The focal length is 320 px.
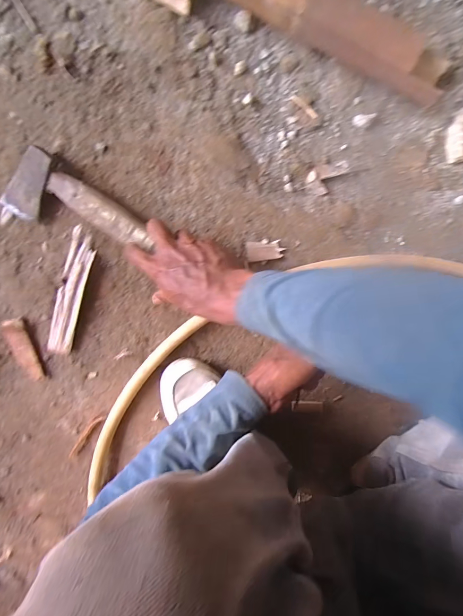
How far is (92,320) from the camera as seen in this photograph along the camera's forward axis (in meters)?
0.459

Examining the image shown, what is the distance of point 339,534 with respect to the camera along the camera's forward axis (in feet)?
0.930

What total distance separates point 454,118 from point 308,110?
0.671ft

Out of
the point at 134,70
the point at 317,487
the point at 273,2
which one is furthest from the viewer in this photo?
the point at 317,487

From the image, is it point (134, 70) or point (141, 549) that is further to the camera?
point (134, 70)

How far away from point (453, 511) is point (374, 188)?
408 millimetres

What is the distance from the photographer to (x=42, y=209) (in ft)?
1.386

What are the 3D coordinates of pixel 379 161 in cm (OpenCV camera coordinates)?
(21.5, -21.3, 47.0)

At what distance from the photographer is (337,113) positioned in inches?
17.88

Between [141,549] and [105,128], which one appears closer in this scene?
[141,549]

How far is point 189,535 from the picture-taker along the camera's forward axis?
0.419ft

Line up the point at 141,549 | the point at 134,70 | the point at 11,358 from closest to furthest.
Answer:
the point at 141,549
the point at 134,70
the point at 11,358

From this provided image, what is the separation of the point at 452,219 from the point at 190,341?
433 mm

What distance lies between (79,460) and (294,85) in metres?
0.647

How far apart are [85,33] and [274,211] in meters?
0.324

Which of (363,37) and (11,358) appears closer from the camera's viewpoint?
(363,37)

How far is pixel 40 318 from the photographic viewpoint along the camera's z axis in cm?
45.7

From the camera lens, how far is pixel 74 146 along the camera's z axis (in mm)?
424

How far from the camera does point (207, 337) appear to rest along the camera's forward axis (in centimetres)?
48.6

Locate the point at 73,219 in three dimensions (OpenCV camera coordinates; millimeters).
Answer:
(-211, -118, 432)

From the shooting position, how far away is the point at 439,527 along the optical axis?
0.793ft

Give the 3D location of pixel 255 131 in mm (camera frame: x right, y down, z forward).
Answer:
(33, -250, 461)

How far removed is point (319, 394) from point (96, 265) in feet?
1.276
